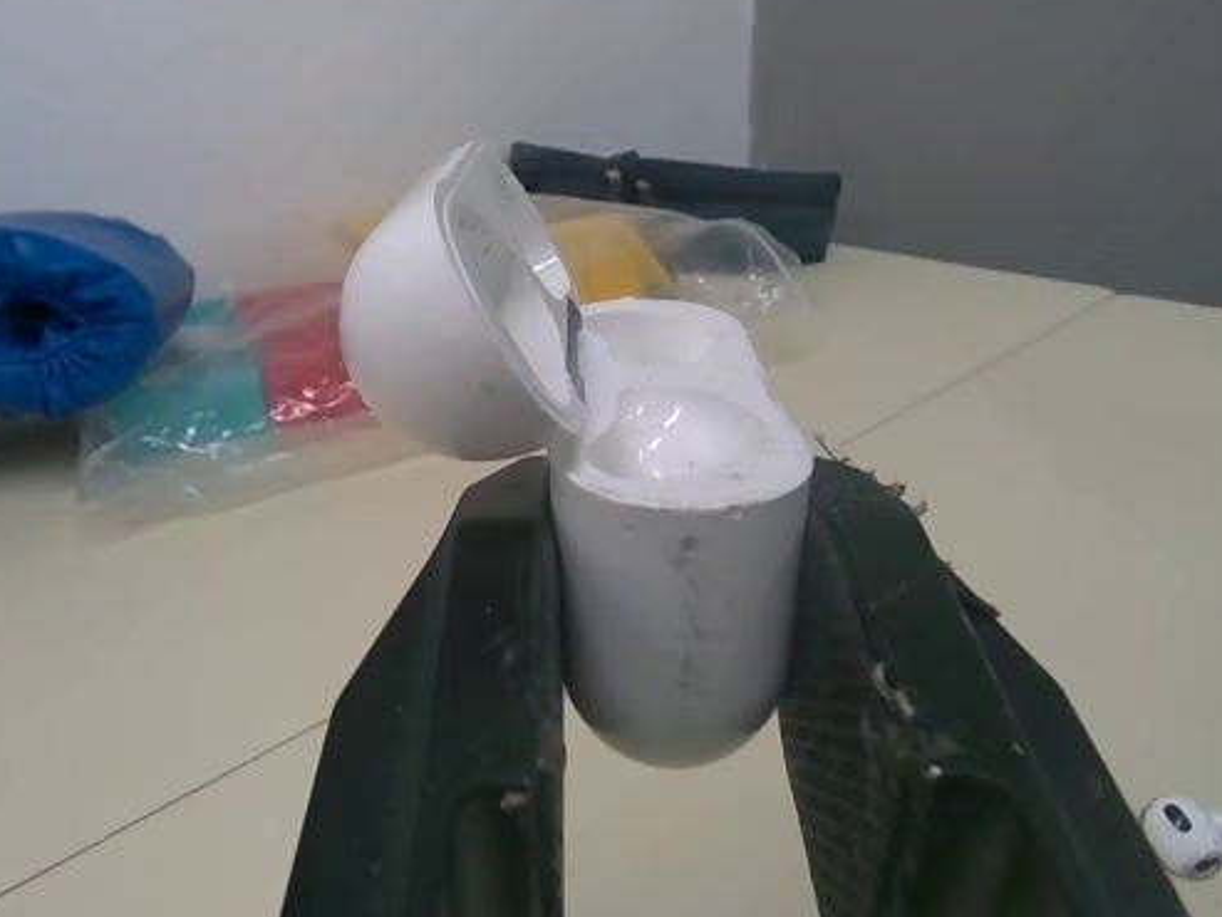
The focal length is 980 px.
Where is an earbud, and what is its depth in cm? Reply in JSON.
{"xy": [1188, 836], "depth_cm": 21.5}
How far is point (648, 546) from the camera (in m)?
0.071
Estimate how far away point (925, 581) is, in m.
0.069
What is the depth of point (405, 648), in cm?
6.6
